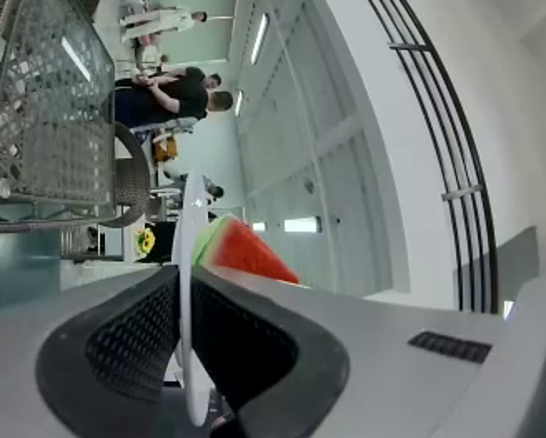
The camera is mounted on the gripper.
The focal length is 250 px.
Q1. The point at x=285, y=40 and the table at x=20, y=107: distance? Roughly is fine.
A1. It's about 3.7 m.

Q2. Which is farther away in this picture, the point at x=293, y=169 or the table at x=20, y=107?
A2. The point at x=293, y=169 is further.

Q3. The point at x=223, y=127 is how far from the camera? Roughly is fine.
A3. Estimated at 4.8 m.

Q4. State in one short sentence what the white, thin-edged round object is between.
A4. The thin white object is between the two black gripper fingers.

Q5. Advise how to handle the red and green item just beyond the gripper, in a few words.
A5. Grip gently; avoid squashing it.

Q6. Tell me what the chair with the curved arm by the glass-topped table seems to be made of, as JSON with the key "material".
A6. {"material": "woven wicker or rattan"}

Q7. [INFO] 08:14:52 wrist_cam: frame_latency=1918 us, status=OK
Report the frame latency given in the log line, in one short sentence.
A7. The frame latency is 1918 us.

